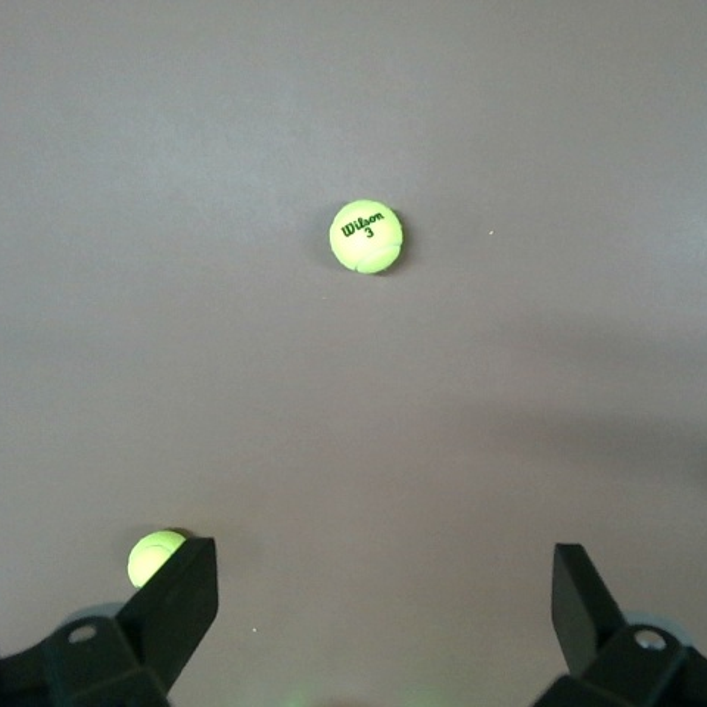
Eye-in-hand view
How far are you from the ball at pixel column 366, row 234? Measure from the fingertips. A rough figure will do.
16 in
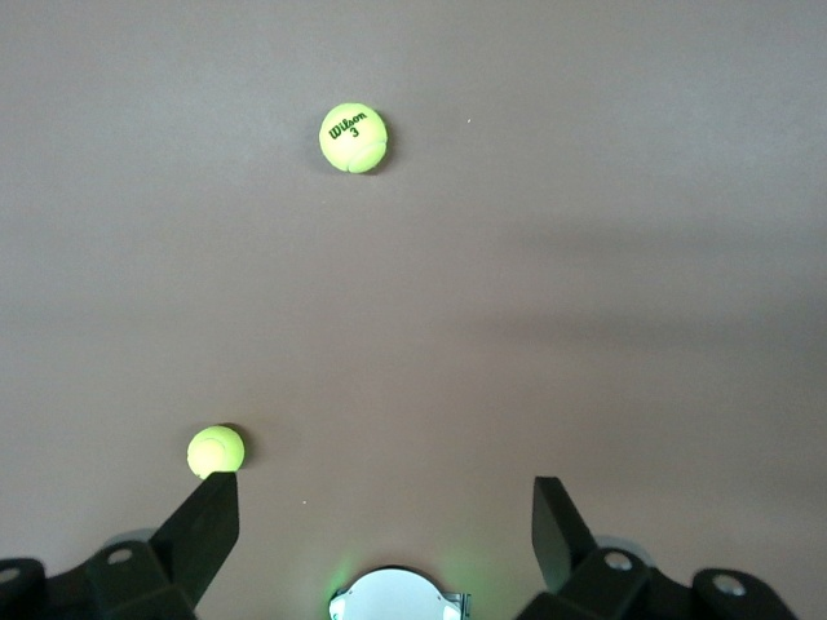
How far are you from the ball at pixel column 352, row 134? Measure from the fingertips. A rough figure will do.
16 in
